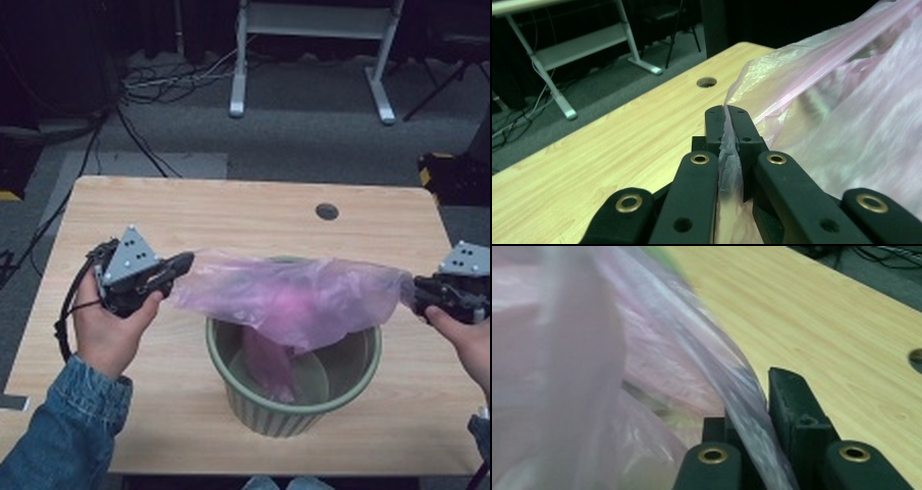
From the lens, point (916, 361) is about 15.4 inches away.
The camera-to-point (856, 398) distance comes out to 14.1 inches.
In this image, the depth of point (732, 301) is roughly 18.7 inches.
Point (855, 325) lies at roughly 17.2 inches from the camera.
